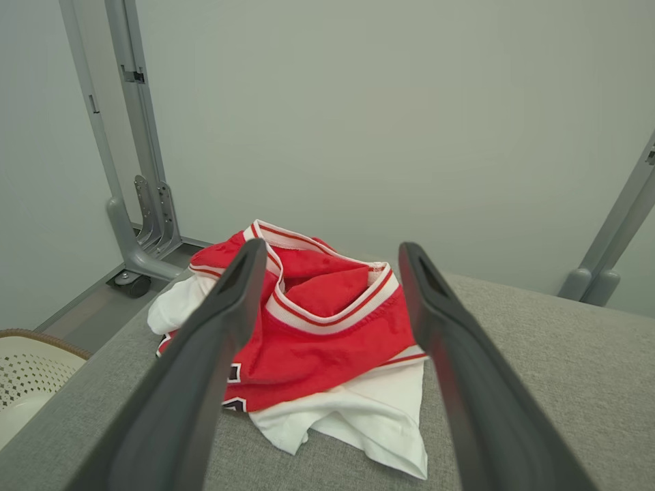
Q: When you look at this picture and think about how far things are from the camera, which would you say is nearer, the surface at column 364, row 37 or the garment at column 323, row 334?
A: the garment at column 323, row 334
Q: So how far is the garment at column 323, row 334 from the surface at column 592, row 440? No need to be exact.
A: roughly 20cm
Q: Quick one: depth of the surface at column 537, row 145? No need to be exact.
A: roughly 51cm
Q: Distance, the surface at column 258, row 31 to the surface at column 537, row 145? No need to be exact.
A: roughly 48cm
